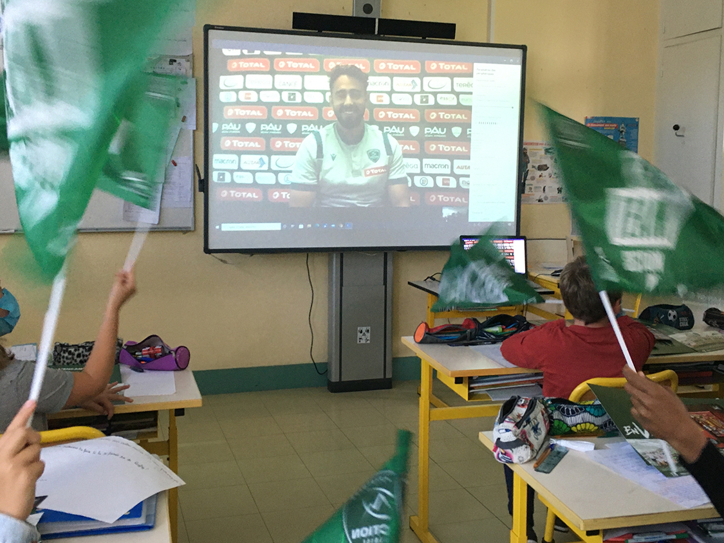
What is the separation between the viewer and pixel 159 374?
257cm

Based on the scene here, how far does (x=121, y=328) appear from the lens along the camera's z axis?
14.7ft

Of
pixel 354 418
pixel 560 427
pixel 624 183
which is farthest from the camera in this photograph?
pixel 354 418

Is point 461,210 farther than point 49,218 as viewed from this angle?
Yes

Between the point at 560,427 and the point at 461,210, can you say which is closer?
the point at 560,427

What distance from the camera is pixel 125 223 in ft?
14.1

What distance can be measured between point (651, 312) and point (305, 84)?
2.34 metres

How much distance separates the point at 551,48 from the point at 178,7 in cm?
492

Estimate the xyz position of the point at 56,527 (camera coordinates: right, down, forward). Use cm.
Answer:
(-51, 43, 123)

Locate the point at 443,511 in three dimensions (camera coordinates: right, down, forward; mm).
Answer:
(330, 978, 3041)

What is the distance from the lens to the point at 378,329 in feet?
15.8

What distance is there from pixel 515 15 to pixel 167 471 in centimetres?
436

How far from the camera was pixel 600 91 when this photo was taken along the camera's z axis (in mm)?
5328

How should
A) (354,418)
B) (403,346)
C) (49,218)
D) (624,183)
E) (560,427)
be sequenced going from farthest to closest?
(403,346)
(354,418)
(560,427)
(624,183)
(49,218)

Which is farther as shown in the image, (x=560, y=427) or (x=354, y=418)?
(x=354, y=418)

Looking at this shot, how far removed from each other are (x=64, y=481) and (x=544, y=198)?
14.5ft

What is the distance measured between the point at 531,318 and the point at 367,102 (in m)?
1.85

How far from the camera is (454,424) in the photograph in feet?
13.6

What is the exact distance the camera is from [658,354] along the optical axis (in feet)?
9.03

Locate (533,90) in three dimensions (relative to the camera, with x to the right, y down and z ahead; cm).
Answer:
(117, -123, 509)

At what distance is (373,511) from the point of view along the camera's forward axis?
0.53m

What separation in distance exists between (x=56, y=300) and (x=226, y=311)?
401cm

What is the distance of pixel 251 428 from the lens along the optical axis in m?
4.02
